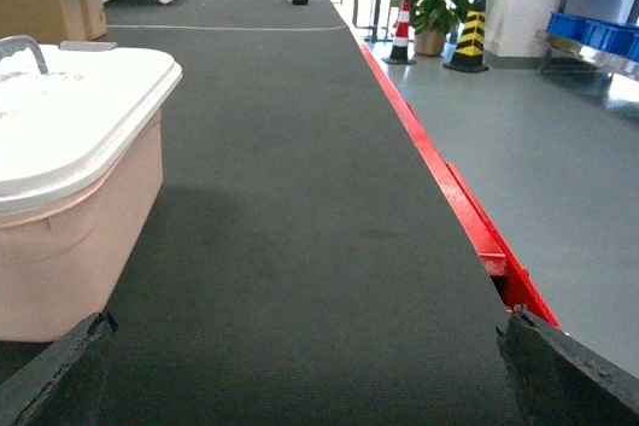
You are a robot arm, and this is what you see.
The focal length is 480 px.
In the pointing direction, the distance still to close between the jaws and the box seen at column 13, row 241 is 17.8 centimetres.
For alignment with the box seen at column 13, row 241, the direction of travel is left.
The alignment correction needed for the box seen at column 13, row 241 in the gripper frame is 17.0 centimetres to the left and 9.7 centimetres down.
